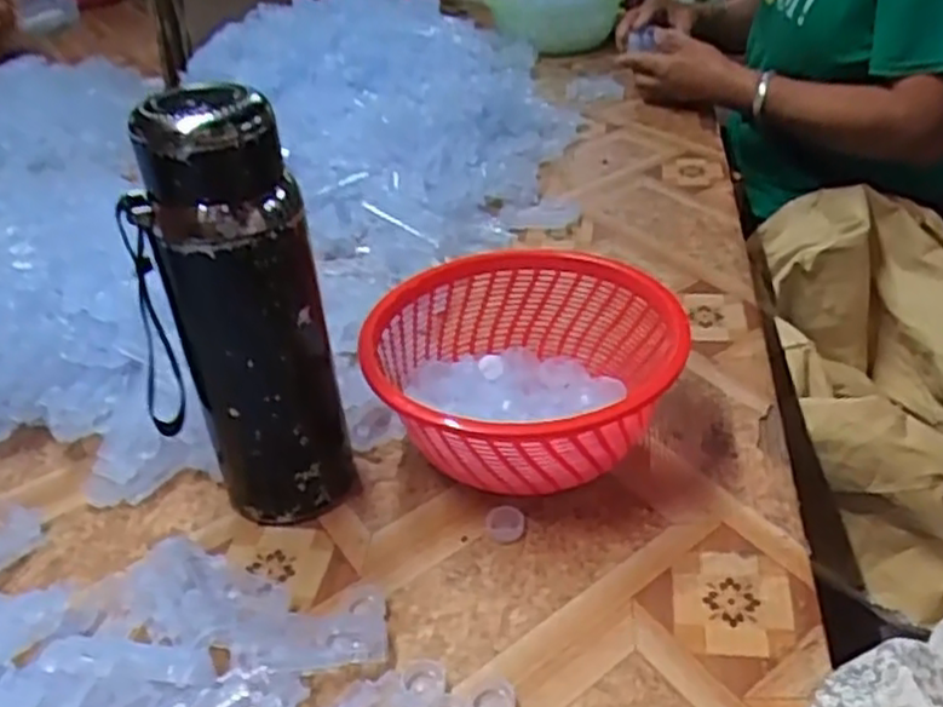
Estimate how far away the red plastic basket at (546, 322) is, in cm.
52.2
